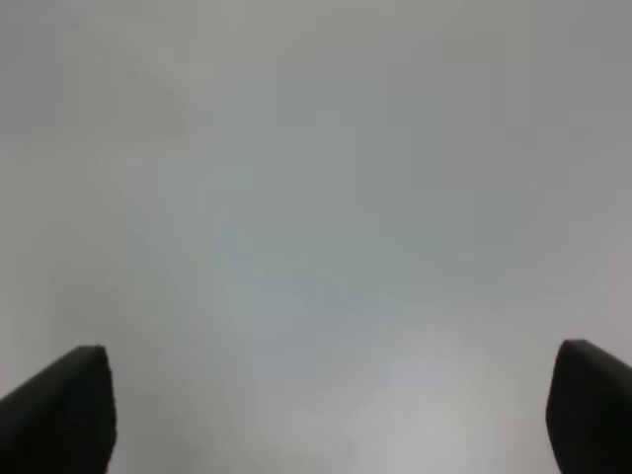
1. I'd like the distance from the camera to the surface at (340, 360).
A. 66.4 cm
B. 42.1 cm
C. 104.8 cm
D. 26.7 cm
D. 26.7 cm
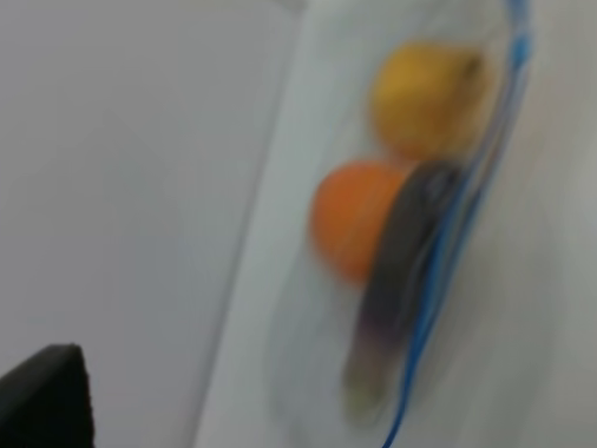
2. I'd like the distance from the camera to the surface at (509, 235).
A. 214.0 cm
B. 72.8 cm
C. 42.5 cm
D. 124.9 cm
C. 42.5 cm
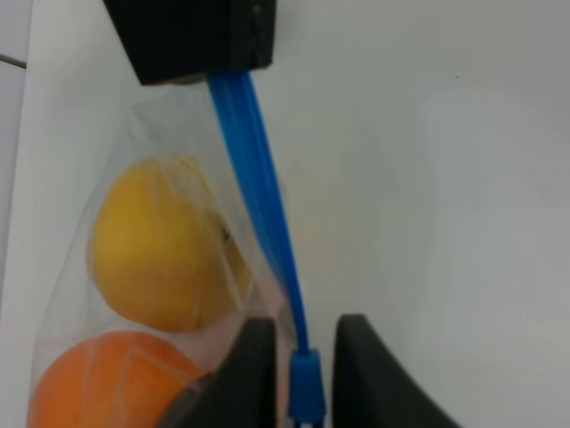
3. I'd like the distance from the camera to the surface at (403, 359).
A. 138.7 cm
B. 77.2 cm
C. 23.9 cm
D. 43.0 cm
C. 23.9 cm
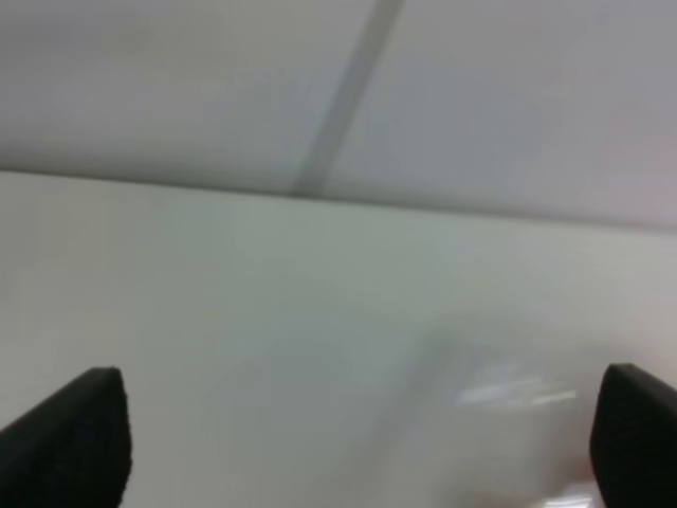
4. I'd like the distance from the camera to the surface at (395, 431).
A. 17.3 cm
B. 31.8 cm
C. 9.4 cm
B. 31.8 cm
